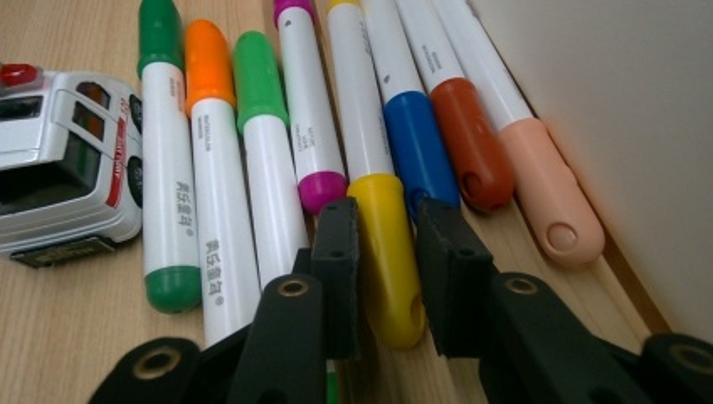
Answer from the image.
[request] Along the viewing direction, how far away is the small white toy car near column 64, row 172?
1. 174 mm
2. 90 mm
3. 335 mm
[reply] 2
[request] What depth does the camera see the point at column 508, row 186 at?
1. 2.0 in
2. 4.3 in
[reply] 2
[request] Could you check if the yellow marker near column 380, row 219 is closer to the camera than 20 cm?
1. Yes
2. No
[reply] 1
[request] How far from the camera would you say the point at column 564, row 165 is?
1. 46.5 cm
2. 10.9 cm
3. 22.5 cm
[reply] 2
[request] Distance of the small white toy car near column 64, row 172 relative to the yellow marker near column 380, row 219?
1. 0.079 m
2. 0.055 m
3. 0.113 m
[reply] 1
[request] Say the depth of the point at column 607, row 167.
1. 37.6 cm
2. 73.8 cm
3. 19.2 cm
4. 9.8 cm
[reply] 4
